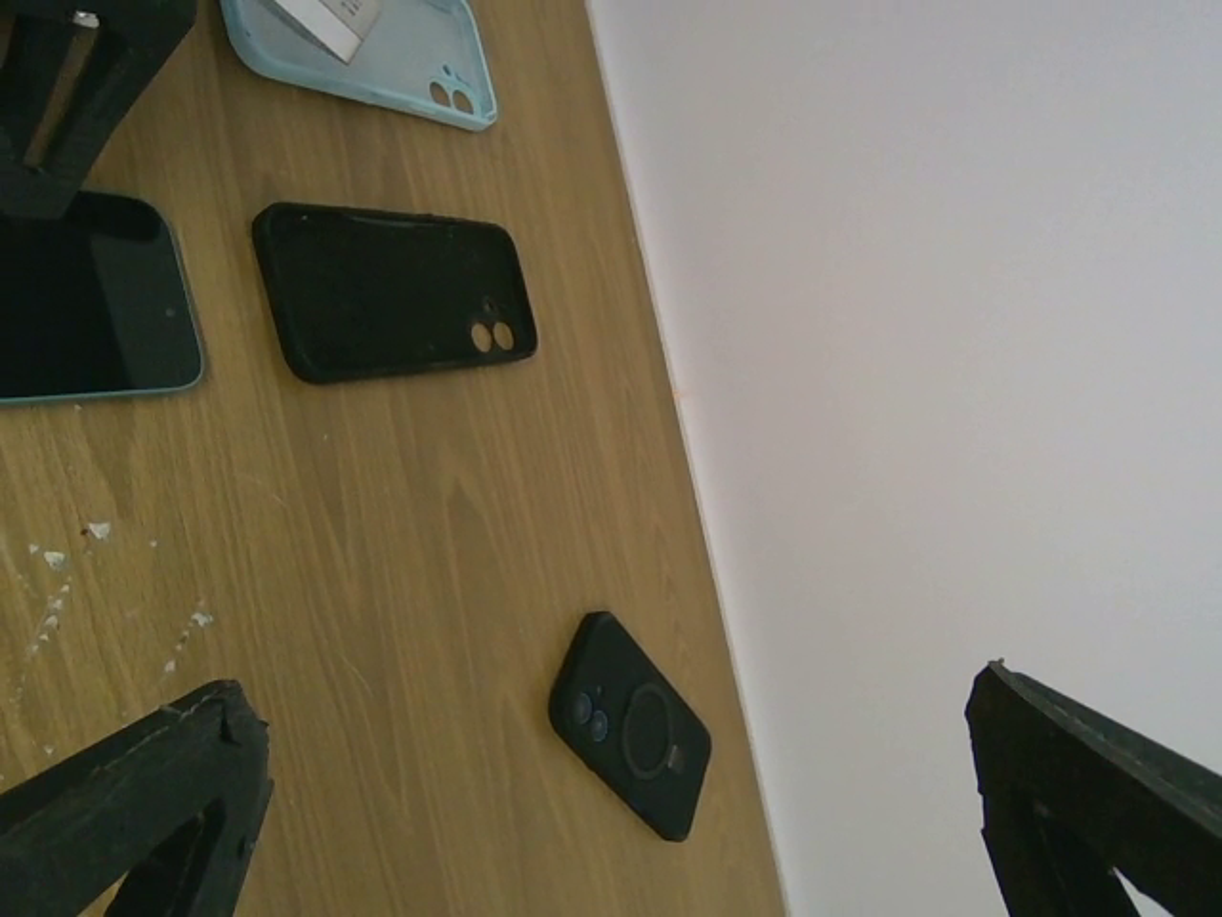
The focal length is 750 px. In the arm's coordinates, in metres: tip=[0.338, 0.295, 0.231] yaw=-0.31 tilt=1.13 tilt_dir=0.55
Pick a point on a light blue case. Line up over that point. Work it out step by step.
Light blue case: at (422, 65)
Spot straight below the gripper: (25, 704)
Gap right in the picture ≈ 0.111 m
Gap up in the picture ≈ 0.315 m
Picture right, in the arm's axes = (cos(yaw), sin(yaw)) = (cos(-0.31), sin(-0.31)) = (0.952, -0.305)
Picture up, in the arm's axes = (-sin(yaw), cos(yaw)) = (0.305, 0.952)
Move = gap right * picture right + gap up * picture up = 0.111 * (0.952, -0.305) + 0.315 * (0.305, 0.952) = (0.202, 0.266) m
New position = tip + move = (0.338, 0.295) + (0.202, 0.266) = (0.540, 0.561) m
Distance to move = sqrt(0.202^2 + 0.266^2) = 0.334 m
Lined up already (within 0.02 m)? 0.334 >= 0.02, so no
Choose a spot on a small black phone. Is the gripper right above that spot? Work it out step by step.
Small black phone: at (613, 707)
Spot straight below the gripper: (25, 704)
Gap right in the picture ≈ 0.273 m
Gap up in the picture ≈ -0.008 m
Picture right, in the arm's axes = (cos(yaw), sin(yaw)) = (cos(-0.31), sin(-0.31)) = (0.952, -0.305)
Picture up, in the arm's axes = (-sin(yaw), cos(yaw)) = (0.305, 0.952)
Move = gap right * picture right + gap up * picture up = 0.273 * (0.952, -0.305) + (-0.008) * (0.305, 0.952) = (0.257, -0.091) m
New position = tip + move = (0.338, 0.295) + (0.257, -0.091) = (0.595, 0.204) m
Distance to move = sqrt(0.257^2 + (-0.091)^2) = 0.273 m
Lined up (within 0.02 m)? 0.273 >= 0.02, so no
